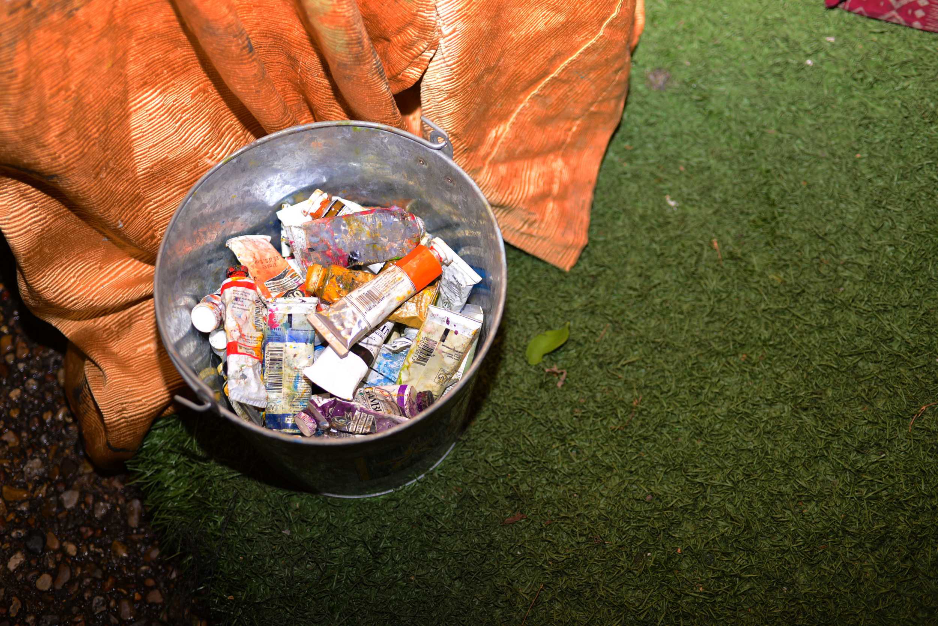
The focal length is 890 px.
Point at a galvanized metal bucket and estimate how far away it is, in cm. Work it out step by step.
Pixel: (256, 208)
Opposite edges: (315, 124), (343, 495)
Span in the image = √((343 - 315)² + (495 - 124)²) = 372 px
True span ≈ 33.2 cm
Distance from the camera = focal length · true span / span in the image = 890 · 33.2 / 372 = 79.4 cm
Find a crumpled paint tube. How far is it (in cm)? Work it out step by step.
Pixel: (242, 338)
Opposite edges: (235, 267), (250, 404)
Span in the image = √((250 - 235)² + (404 - 267)²) = 138 px
True span ≈ 12.1 cm
Distance from the camera = focal length · true span / span in the image = 890 · 12.1 / 138 = 78.0 cm
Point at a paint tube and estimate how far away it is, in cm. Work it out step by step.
Pixel: (377, 299)
Opposite edges: (323, 337), (439, 253)
Span in the image = √((439 - 323)² + (337 - 253)²) = 143 px
True span ≈ 12.6 cm
Distance from the camera = focal length · true span / span in the image = 890 · 12.6 / 143 = 78.4 cm
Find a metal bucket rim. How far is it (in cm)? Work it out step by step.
Pixel: (322, 440)
Opposite edges: (181, 373), (485, 198)
Span in the image = √((485 - 181)² + (373 - 198)²) = 351 px
True span ≈ 26.9 cm
Distance from the camera = focal length · true span / span in the image = 890 · 26.9 / 351 = 68.2 cm
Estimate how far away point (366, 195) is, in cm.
86.5
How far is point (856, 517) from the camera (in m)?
0.888
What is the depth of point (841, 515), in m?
0.889
